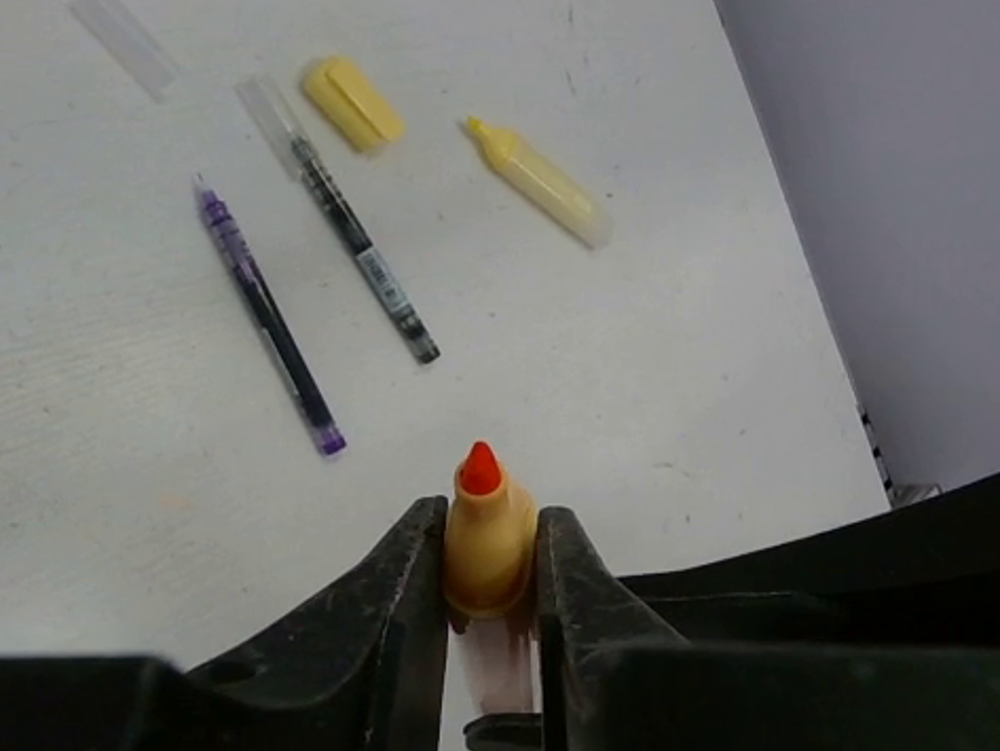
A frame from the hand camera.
The width of the yellow plastic cap seen at column 337, row 83 is 0.024 meters.
The real-world length of the yellow plastic cap seen at column 337, row 83 comes to approximately 0.043 meters.
The yellow marker seen at column 510, row 155 has a depth from the camera of 0.427 meters.
Going straight from the yellow plastic cap seen at column 337, row 83 to the yellow marker seen at column 510, row 155 covers 0.101 meters.
